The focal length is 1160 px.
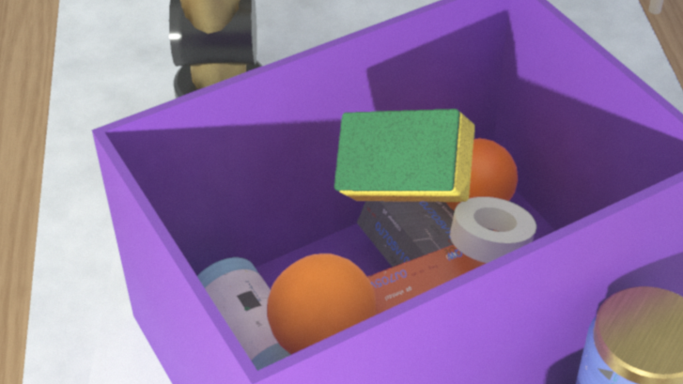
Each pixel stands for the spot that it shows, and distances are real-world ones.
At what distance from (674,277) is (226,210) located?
36.2cm

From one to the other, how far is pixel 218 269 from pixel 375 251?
6.48 inches

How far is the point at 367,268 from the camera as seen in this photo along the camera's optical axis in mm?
1036

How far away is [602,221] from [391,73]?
0.26m

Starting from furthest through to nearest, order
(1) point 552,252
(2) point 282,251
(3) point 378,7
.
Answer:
1. (3) point 378,7
2. (2) point 282,251
3. (1) point 552,252

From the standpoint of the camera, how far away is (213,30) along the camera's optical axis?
1.09m

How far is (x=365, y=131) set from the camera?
2.849 ft

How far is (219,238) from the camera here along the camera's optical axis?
38.87 inches

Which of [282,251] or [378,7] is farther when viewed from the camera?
[378,7]

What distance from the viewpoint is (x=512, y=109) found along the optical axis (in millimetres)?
1050

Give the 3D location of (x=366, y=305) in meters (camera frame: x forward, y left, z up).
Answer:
(0.806, -0.018, -0.079)

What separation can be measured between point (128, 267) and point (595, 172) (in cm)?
39.2

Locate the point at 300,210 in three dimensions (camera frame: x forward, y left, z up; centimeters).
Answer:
(101.9, 3.6, -1.7)

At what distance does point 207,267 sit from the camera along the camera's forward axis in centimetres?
100.3

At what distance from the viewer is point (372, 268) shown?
1036 mm

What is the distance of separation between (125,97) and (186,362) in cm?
43.0

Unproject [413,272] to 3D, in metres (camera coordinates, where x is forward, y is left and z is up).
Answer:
(0.873, -0.054, -0.061)

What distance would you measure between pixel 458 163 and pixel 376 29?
14.9 centimetres

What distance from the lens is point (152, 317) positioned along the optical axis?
0.92 metres

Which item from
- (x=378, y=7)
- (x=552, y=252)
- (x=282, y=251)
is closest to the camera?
(x=552, y=252)

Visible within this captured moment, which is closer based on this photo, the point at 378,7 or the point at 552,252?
the point at 552,252

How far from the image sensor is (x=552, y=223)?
1064 millimetres
